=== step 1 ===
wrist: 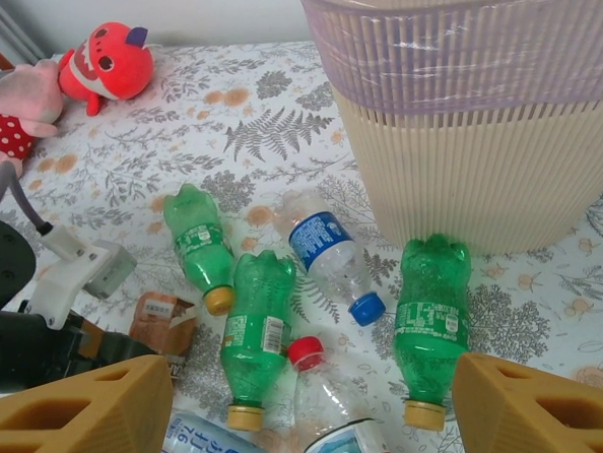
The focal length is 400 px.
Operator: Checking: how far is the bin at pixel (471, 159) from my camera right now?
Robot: It's about 26.1 cm away.
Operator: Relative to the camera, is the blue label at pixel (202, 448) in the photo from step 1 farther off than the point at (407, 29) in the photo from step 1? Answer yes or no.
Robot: yes
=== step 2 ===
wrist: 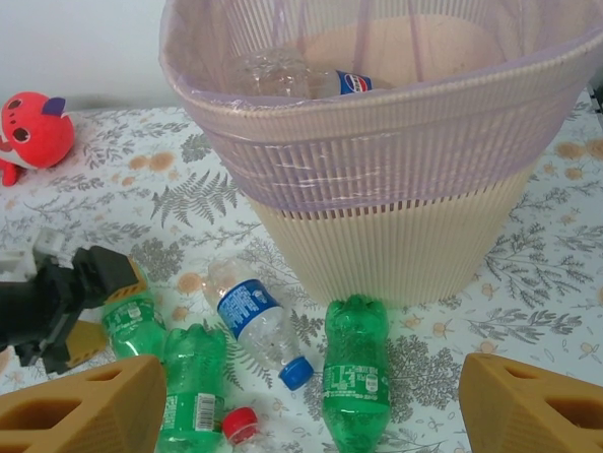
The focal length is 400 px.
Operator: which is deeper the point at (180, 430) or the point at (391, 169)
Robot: The point at (180, 430) is more distant.
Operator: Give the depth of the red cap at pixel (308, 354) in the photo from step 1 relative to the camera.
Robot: Close to 35.2 cm.
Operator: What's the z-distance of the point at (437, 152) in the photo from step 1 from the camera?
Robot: Depth: 26.2 cm.
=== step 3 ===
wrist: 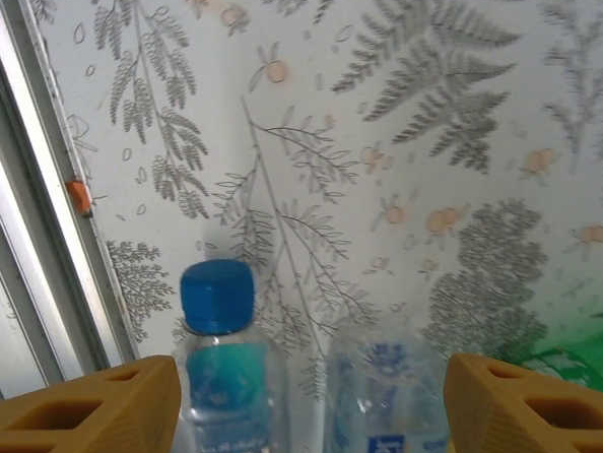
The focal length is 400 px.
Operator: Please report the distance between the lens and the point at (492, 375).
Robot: Roughly 7.8 cm.
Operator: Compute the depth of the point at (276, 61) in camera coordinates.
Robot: 17.1 cm.
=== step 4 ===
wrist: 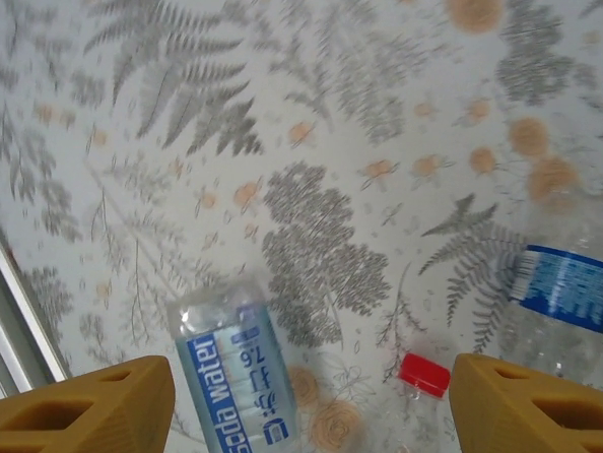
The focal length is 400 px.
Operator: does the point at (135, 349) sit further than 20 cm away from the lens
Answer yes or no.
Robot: yes
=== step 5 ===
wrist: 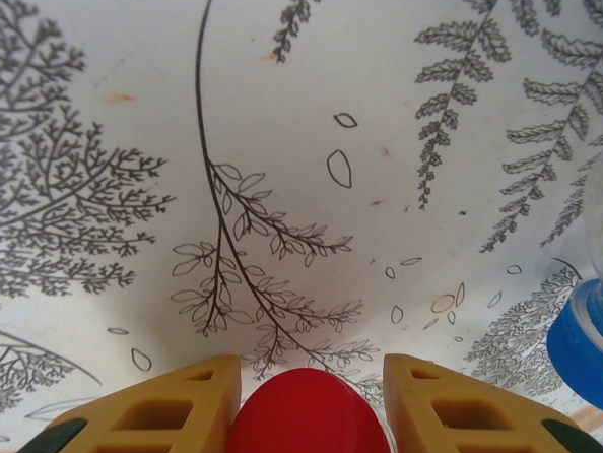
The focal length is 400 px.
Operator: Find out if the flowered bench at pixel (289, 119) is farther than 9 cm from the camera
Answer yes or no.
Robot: no
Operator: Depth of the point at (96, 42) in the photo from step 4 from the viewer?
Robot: That's 28.8 cm.
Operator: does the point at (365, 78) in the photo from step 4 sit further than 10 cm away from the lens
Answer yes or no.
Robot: yes
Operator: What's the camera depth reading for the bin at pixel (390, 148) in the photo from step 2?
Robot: I'd estimate 20.3 cm.
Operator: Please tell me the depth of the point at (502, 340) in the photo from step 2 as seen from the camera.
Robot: About 39.0 cm from the camera.
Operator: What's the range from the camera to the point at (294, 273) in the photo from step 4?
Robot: Maybe 28.6 cm.
